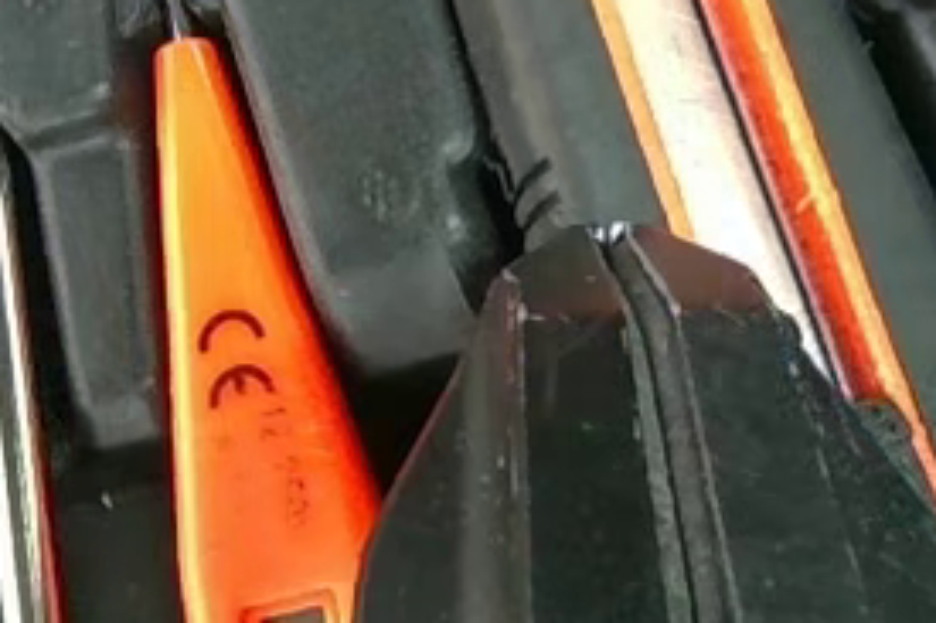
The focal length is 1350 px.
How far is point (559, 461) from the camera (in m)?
0.066
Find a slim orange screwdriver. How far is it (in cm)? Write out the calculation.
Position in the image: (273, 488)
Edges: (173, 424), (350, 413)
Size in the image = √((350 - 173)² + (424 - 413)²) = 177 px
Actual size ≈ 1.4 cm
Distance from the camera = focal length · actual size / size in the image = 1350 · 1.4 / 177 = 10.7 cm
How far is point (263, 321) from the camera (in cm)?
11.3
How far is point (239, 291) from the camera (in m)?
0.114
